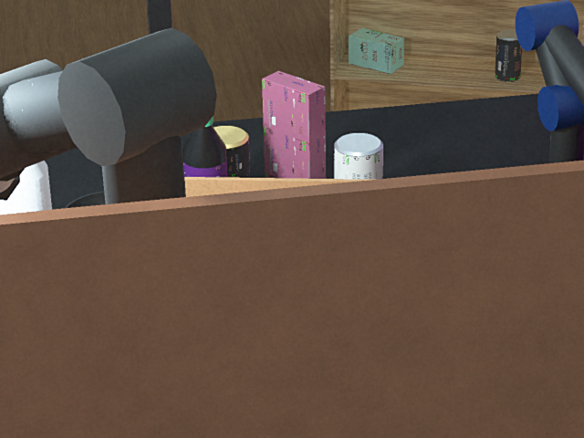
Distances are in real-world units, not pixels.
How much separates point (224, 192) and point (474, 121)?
1.957 feet

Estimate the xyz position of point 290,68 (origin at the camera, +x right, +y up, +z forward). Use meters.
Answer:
(-0.004, 0.467, 5.130)

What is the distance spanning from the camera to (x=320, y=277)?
159.6 cm

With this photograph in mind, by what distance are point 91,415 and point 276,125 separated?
3.263 ft

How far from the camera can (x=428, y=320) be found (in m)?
1.640

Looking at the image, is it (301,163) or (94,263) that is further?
(301,163)

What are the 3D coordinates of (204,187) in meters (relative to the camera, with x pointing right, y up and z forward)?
(-0.126, 0.045, 2.385)

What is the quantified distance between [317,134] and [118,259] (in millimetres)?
1008

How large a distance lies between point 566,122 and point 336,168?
352 millimetres

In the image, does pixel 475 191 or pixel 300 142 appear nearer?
pixel 475 191

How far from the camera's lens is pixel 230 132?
253.4 cm

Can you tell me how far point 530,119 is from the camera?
110.56 inches

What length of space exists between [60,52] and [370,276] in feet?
12.493

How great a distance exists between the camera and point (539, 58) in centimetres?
244.5

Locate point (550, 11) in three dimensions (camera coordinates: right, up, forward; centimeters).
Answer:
(38.1, 30.6, 243.2)

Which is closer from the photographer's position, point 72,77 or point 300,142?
point 72,77

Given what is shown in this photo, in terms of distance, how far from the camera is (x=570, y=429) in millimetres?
1735

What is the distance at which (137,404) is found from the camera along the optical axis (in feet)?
5.356

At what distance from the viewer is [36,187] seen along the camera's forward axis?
2.148 meters

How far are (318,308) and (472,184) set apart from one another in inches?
7.62

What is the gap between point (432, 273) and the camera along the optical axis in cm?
161.4
